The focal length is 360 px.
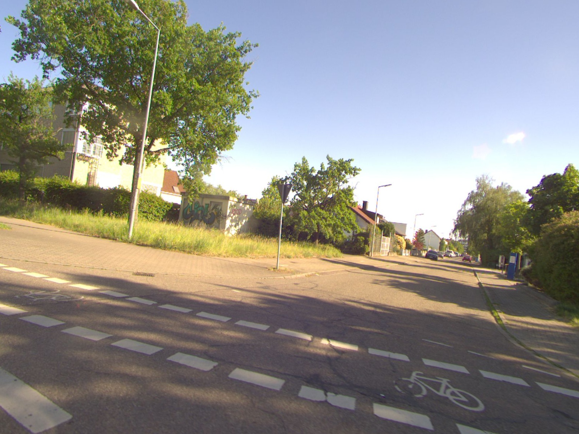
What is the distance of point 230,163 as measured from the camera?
860 inches

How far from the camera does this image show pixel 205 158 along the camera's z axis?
2129cm

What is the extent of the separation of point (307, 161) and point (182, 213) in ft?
34.2

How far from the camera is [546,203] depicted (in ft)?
62.2

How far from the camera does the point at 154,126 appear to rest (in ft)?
54.9

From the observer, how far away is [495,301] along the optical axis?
1256 cm

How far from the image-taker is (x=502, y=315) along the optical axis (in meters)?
9.59

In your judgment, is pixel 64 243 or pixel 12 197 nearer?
pixel 64 243

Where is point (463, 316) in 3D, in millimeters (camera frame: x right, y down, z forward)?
(4309, 2376, 8765)

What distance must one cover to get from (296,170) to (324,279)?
568 inches

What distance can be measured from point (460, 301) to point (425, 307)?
10.4 ft

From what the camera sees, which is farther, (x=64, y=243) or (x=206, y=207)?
(x=206, y=207)

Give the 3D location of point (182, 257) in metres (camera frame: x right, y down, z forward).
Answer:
(-3.65, 1.35, 12.21)

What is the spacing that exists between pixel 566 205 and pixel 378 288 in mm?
13596

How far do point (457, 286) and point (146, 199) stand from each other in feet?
67.1

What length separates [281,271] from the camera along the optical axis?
1242 cm

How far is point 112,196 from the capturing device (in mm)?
23610

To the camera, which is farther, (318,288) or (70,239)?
(70,239)

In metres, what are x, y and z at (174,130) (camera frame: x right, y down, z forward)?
(-5.85, -4.22, 18.28)

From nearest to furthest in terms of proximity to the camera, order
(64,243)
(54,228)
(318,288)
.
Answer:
(318,288) → (64,243) → (54,228)

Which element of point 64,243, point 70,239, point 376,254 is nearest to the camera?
point 64,243

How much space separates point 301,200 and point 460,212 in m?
44.3

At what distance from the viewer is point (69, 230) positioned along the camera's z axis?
15821 mm
